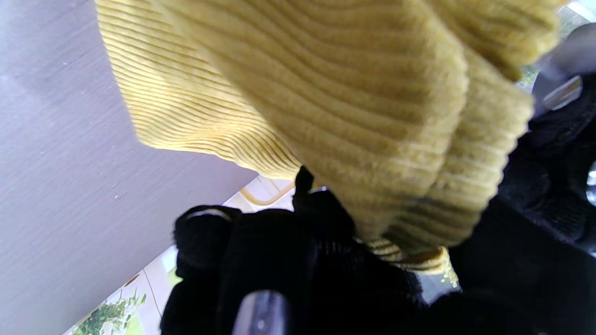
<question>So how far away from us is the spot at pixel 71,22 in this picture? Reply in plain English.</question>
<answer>Depth: 16.1 centimeters.</answer>
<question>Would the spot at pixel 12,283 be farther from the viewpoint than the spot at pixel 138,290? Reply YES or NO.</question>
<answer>NO</answer>
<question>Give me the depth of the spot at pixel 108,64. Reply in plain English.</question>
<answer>Roughly 19.4 centimeters.</answer>
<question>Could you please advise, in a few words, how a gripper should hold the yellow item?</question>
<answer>Pinch a fold firmly</answer>
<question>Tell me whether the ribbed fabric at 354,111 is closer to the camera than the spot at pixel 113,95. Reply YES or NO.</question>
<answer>YES</answer>
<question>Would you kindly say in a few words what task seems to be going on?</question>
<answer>Handling a yellow cloth</answer>
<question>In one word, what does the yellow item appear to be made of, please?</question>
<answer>Fabric</answer>
